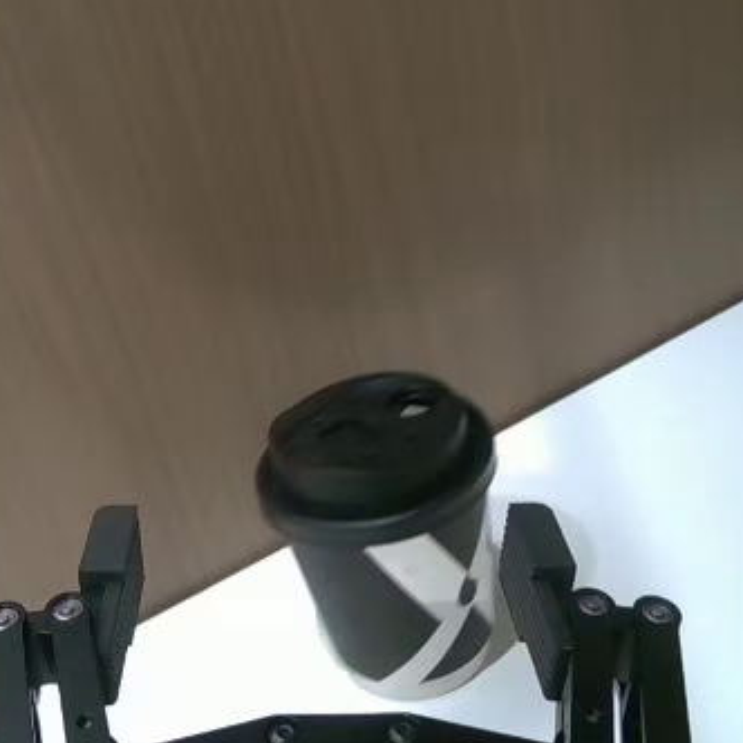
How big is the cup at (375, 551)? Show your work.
Actual span ≈ 12.2 cm
Endpoints: (373, 375), (378, 692)
Span in pixels = √((378 - 373)² + (692 - 375)²) = 317 px
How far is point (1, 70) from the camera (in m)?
0.327
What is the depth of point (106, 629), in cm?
16.3
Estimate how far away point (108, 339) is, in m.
0.376
